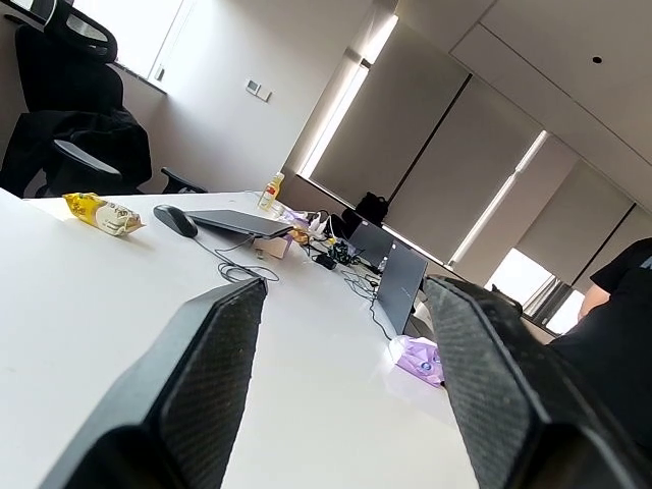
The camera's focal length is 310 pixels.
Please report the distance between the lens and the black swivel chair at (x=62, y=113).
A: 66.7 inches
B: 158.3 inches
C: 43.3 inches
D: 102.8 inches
C
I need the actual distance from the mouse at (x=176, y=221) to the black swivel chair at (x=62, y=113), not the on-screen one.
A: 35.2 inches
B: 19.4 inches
A
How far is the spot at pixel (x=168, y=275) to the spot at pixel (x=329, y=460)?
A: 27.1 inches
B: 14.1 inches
B
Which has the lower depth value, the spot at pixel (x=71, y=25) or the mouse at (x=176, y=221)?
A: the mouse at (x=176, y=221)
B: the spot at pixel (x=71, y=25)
A
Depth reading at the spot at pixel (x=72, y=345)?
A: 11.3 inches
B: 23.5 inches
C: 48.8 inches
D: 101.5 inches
A
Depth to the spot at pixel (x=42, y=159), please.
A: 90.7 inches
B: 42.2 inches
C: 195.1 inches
B
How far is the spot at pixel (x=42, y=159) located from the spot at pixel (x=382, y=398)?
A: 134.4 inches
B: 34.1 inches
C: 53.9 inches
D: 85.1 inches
C
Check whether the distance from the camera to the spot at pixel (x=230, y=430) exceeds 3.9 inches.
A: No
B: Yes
A
